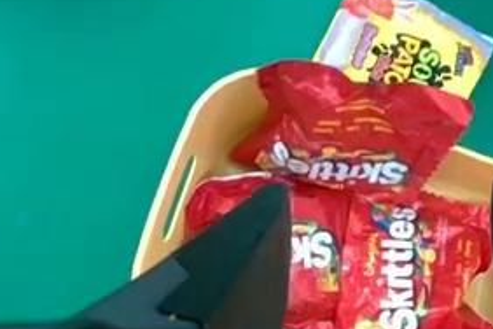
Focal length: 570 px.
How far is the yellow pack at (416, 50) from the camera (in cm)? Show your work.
Physical span ≈ 7.6 cm
Edges: (337, 10), (478, 81)
Apparent span = √((478 − 337)² + (81 − 10)²) = 158 px
Depth = focal length × physical span / apparent span = 570 × 7.6 / 158 = 27.4 cm
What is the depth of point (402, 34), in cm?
27.3
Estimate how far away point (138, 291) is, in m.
0.066
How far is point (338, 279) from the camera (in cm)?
23.1
